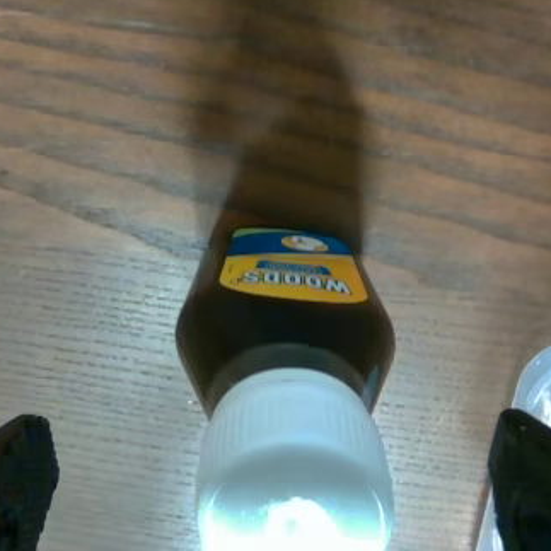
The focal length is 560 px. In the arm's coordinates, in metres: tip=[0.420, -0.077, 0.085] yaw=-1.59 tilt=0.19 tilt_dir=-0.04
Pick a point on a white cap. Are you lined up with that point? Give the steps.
White cap: at (294, 475)
Going straight down, the gripper lands at: (253, 441)
Gap right in the image ~ 0.006 m
Gap up in the image ~ 0.008 m, after correcting for the viewing angle (in raw pixels, the point is below the landing spot)
Image right, in the arm's axes = (cos(yaw), sin(yaw)) = (cos(-1.59), sin(-1.59)) = (-0.019, -1.000)
Image up, in the arm's axes = (-sin(yaw), cos(yaw)) = (1.000, -0.019)
Move = gap right * image right + gap up * image up = 0.006 * (-0.019, -1.000) + 0.008 * (1.000, -0.019) = (0.008, -0.006) m
Target = tip + move = (0.420, -0.077) + (0.008, -0.006) = (0.428, -0.083) m
Length of the move = sqrt(0.008**2 + (-0.006)**2) = 0.010 m
Lined up (within 0.02 m)? 0.010 < 0.02, so yes
